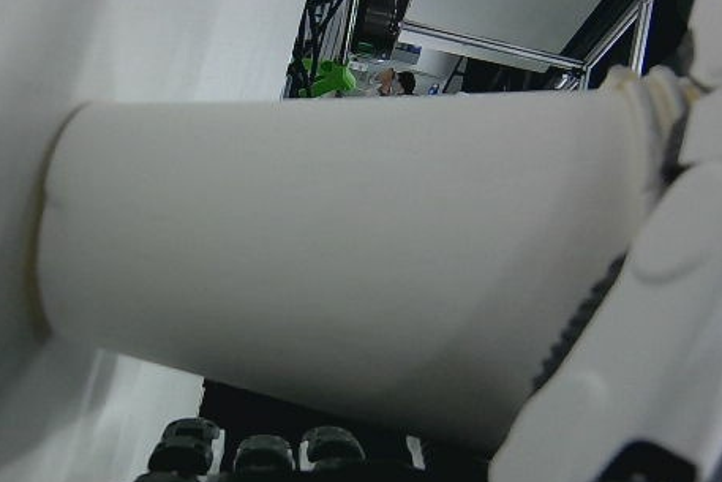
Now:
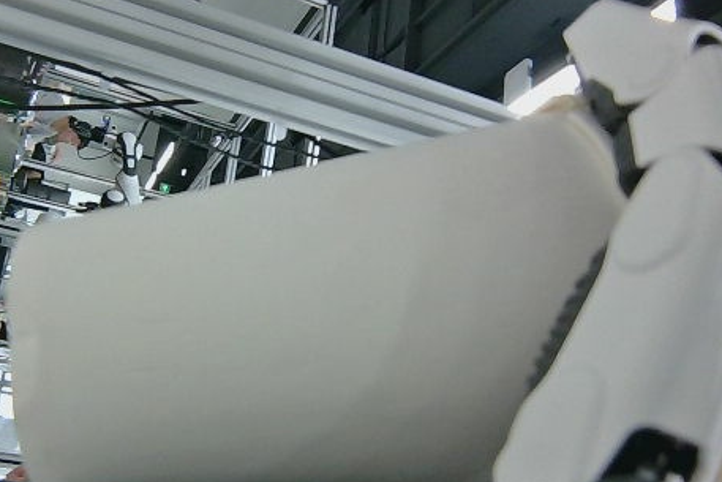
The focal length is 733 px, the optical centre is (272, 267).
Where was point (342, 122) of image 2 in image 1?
out of view
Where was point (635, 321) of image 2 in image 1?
moved
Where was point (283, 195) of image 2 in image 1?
moved
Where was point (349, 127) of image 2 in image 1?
out of view
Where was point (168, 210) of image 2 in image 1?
moved
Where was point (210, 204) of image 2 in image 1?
moved
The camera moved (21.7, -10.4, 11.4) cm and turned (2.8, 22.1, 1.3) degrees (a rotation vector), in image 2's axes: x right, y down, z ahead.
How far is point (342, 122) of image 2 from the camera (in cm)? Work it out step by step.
Match in image 1: out of view, so can't triangulate
Depth ≈ 54.0 cm
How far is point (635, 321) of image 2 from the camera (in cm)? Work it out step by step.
Match in image 1: it moved, so can't triangulate
Depth ≈ 8.2 cm
